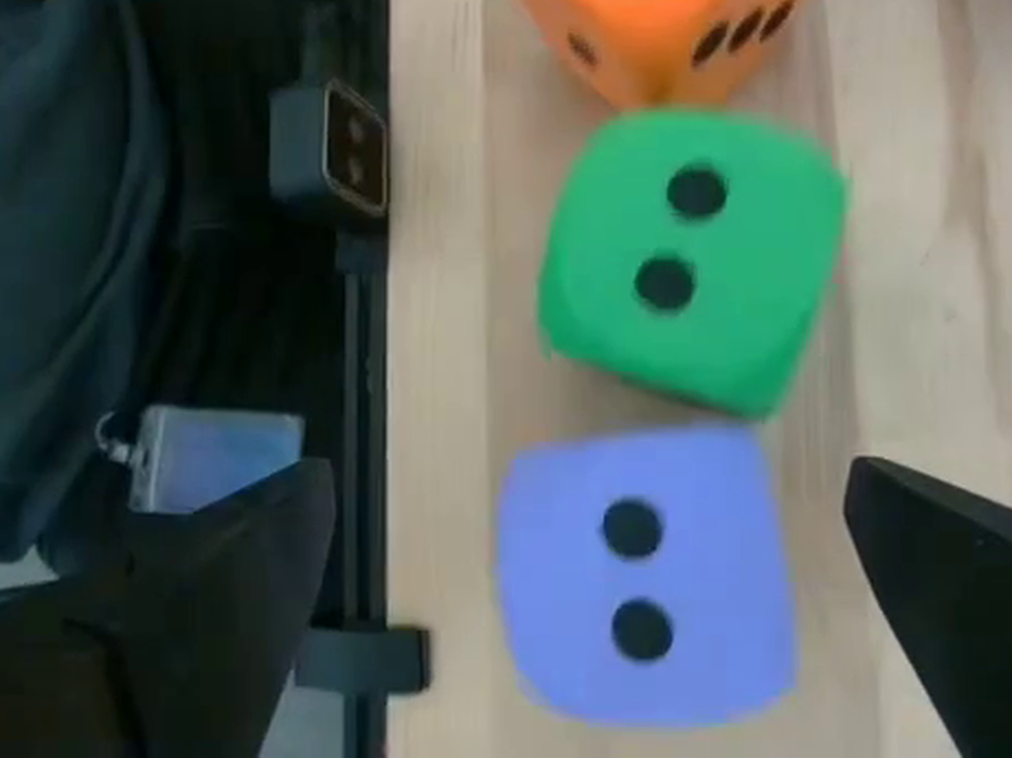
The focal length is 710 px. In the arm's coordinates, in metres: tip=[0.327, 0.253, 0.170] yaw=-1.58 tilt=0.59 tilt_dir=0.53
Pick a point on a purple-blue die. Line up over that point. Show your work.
Purple-blue die: at (644, 572)
Spot straight below the gripper: (663, 477)
Offset right in the image ~ -0.005 m
Offset up in the image ~ -0.024 m
Image right, in the arm's axes = (cos(yaw), sin(yaw)) = (cos(-1.58), sin(-1.58)) = (-0.009, -1.000)
Image up, in the arm's axes = (-sin(yaw), cos(yaw)) = (1.000, -0.009)
Move = offset right * image right + offset up * image up = -0.005 * (-0.009, -1.000) + (-0.024) * (1.000, -0.009) = (-0.024, 0.005) m
New position = tip + move = (0.327, 0.253) + (-0.024, 0.005) = (0.303, 0.258) m
Distance to move = sqrt((-0.024)**2 + 0.005**2) = 0.025 m
Lined up before the move (within 0.02 m)? 0.025 >= 0.02, so no
